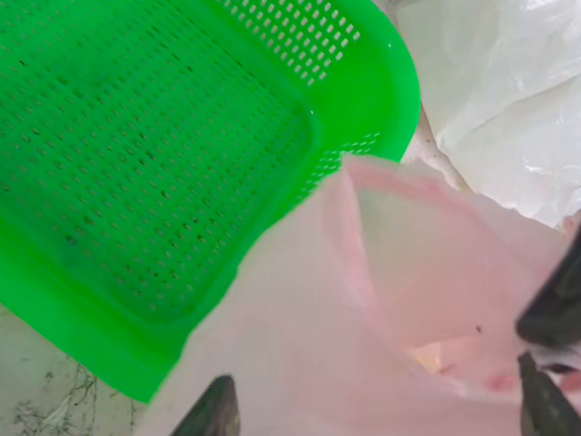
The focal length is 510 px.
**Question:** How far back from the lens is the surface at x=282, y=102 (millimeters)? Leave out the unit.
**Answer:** 410

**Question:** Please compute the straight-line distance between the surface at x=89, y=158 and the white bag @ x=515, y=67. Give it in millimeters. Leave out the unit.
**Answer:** 316

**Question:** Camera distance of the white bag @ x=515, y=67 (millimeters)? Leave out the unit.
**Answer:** 381

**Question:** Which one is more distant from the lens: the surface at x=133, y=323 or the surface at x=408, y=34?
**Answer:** surface at x=408, y=34

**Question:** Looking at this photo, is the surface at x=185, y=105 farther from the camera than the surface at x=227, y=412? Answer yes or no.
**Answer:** yes

